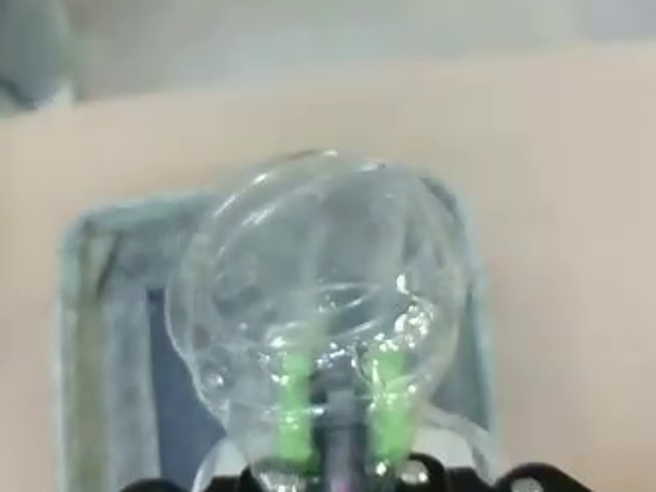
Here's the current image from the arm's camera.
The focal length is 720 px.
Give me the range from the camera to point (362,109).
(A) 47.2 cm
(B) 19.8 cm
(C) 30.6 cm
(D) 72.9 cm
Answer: (A) 47.2 cm
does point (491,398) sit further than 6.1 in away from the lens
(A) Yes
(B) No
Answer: (A) Yes
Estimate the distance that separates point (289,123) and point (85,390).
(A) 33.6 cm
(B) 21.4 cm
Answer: (B) 21.4 cm
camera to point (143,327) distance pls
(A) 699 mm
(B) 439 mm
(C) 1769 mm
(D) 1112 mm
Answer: (B) 439 mm
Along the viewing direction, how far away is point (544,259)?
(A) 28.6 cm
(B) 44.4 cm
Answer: (B) 44.4 cm
